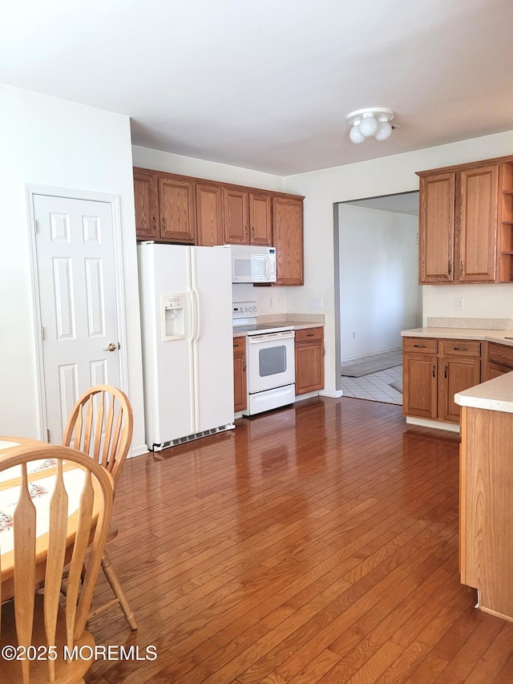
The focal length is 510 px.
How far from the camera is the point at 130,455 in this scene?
4211mm

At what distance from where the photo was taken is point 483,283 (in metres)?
4.75

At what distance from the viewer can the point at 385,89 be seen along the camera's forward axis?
3.57 metres

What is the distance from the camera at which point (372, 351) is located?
9516 millimetres

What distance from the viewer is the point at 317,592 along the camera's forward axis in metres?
2.30

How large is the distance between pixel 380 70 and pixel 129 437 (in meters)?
2.76

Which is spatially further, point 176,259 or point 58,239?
point 176,259

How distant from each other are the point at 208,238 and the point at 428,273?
2189mm

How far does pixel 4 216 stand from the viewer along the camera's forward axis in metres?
3.40

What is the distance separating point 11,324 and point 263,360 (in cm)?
262

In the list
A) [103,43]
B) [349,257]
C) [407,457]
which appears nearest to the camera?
[103,43]

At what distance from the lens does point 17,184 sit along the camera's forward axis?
346 cm

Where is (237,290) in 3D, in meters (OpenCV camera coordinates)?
(-0.22, -0.60, 5.98)

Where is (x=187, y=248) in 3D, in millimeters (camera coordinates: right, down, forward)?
(-593, -805, 4434)

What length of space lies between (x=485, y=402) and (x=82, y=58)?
2856 millimetres

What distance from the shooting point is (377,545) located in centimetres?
270

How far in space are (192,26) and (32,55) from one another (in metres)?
1.01

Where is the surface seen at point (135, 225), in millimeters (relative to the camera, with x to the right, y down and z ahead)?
(-1045, -1007, 4438)

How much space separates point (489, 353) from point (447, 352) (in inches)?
15.2

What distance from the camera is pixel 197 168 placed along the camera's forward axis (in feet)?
17.8

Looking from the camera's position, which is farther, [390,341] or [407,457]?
[390,341]

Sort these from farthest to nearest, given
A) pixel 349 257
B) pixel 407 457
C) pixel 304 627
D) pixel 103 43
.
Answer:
1. pixel 349 257
2. pixel 407 457
3. pixel 103 43
4. pixel 304 627

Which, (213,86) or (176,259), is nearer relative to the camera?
(213,86)
